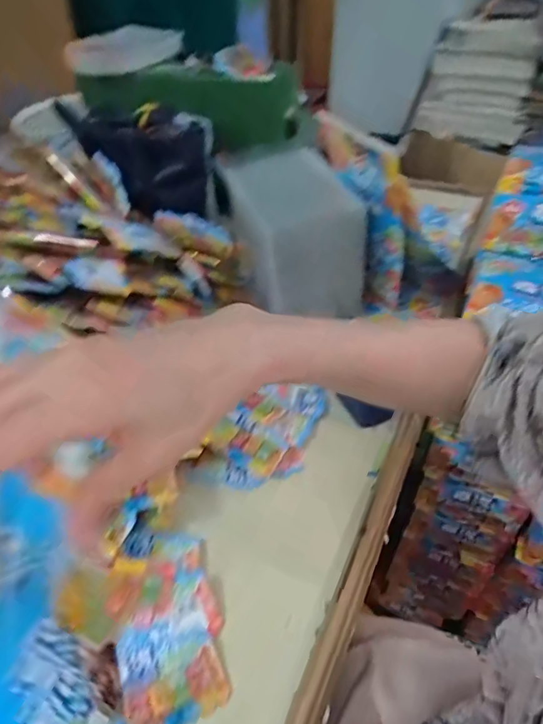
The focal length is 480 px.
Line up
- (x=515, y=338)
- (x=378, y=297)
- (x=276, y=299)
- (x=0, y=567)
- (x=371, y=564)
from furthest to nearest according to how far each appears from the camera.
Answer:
(x=378, y=297) > (x=276, y=299) > (x=371, y=564) > (x=515, y=338) > (x=0, y=567)

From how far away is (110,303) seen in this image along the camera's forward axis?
0.613 meters

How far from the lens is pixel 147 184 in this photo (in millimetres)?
872

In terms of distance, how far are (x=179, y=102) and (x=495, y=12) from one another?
4.290 feet

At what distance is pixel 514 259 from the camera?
648 millimetres

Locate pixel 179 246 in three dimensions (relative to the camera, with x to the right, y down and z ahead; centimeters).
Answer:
(-16.0, -20.0, 82.3)

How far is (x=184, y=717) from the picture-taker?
1.362 ft

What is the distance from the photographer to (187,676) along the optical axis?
1.404 feet

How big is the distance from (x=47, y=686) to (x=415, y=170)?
4.493 feet

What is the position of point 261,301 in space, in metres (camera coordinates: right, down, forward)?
(-0.016, -0.103, 0.802)

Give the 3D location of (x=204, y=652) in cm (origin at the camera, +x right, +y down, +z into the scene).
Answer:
(-6.2, 27.2, 44.5)

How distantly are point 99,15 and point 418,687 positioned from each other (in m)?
1.942

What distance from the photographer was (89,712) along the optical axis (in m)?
0.252

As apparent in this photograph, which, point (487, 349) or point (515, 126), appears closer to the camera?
point (487, 349)

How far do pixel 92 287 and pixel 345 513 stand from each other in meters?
0.432

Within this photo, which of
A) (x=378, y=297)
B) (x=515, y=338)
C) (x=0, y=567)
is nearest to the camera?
(x=0, y=567)

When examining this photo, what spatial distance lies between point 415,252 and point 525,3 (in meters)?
1.235

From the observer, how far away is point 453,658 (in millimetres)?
484

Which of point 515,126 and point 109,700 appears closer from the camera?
point 109,700

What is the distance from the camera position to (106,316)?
2.005 ft

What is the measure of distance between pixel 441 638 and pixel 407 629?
36mm

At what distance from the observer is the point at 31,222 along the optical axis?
28.00 inches

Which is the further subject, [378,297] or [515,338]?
[378,297]
